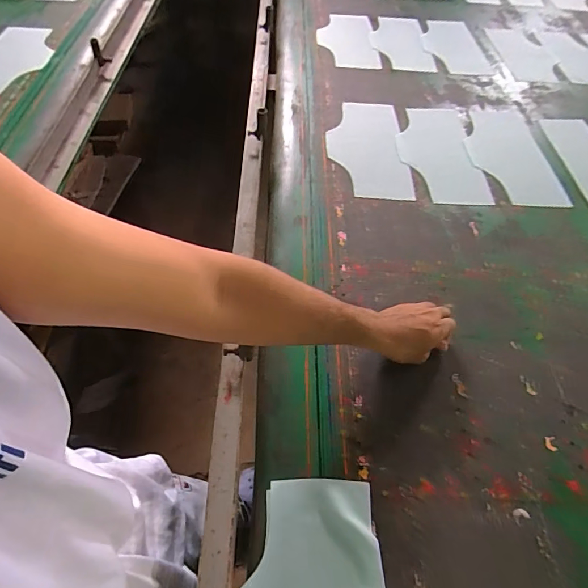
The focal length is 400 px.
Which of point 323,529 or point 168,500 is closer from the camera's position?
point 323,529

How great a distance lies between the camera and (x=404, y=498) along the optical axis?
473 mm

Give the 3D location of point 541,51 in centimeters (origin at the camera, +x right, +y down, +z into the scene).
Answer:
(68.0, -66.8, 111.8)

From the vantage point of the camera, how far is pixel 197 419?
141.9 centimetres

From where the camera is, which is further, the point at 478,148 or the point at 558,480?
the point at 478,148

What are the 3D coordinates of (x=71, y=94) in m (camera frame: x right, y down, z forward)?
(-0.501, -0.450, 0.898)

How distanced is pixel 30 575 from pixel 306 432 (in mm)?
325

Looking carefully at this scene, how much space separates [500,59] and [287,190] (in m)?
0.770

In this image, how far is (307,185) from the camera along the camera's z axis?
0.787 meters

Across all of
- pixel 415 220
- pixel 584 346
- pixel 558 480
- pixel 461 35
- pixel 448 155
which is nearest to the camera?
pixel 558 480

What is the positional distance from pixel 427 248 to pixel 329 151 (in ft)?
0.984

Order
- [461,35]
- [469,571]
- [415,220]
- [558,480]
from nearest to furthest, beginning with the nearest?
[469,571], [558,480], [415,220], [461,35]

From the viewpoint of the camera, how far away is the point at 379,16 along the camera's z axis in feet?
3.945

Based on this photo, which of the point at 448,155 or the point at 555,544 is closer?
the point at 555,544

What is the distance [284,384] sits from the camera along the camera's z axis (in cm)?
54.7

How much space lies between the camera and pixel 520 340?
0.605m

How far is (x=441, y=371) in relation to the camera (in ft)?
1.861

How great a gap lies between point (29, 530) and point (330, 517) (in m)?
0.318

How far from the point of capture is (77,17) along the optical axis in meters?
1.063

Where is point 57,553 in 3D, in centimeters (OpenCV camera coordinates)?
(-15.9, 17.4, 26.2)

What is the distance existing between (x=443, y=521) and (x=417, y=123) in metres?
0.778

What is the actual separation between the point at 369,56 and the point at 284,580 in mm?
1160

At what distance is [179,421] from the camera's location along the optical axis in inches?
55.63
